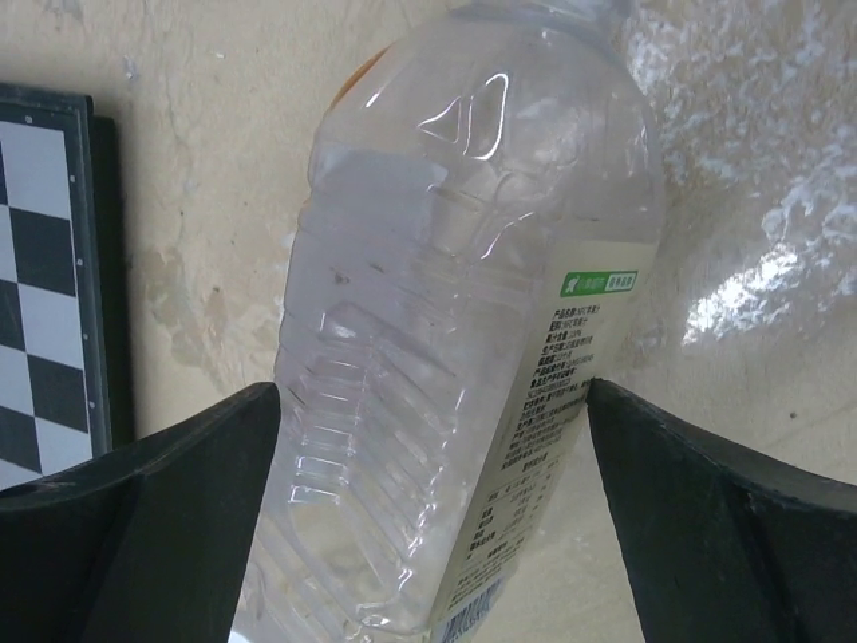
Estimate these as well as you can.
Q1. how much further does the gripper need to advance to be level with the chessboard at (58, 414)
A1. 5.2 centimeters.

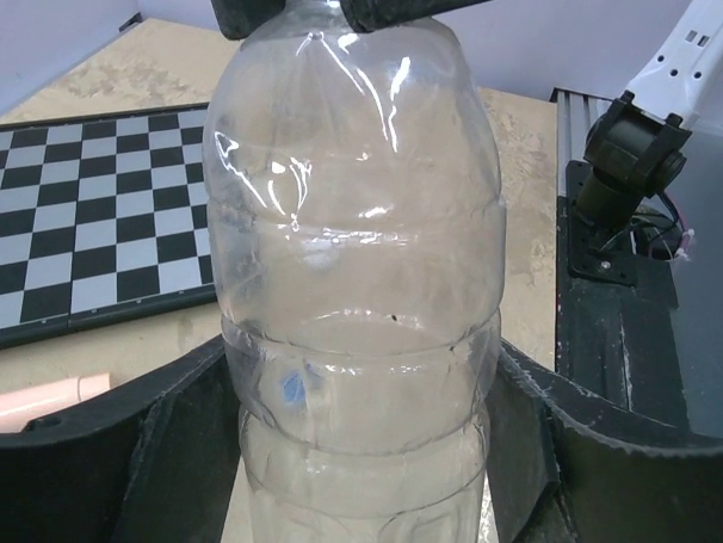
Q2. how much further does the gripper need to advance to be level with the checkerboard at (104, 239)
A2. 23.0 centimeters.

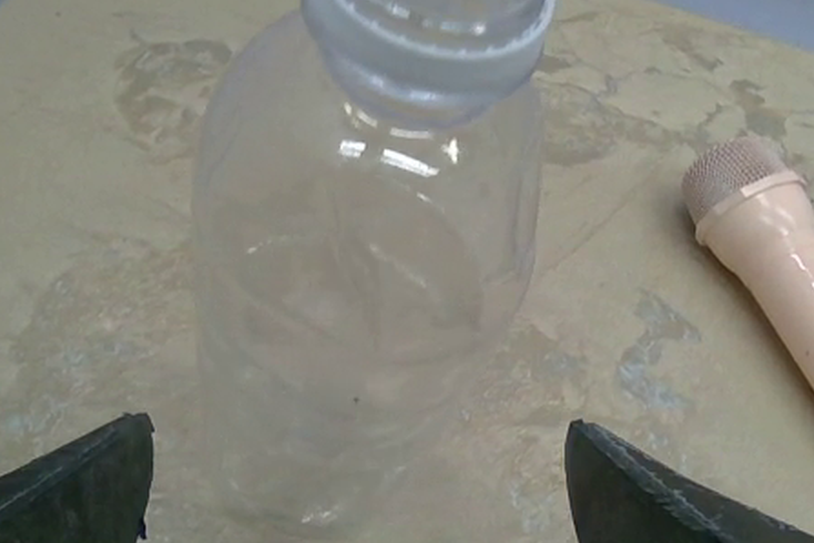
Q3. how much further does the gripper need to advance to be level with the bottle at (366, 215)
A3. 16.5 centimeters.

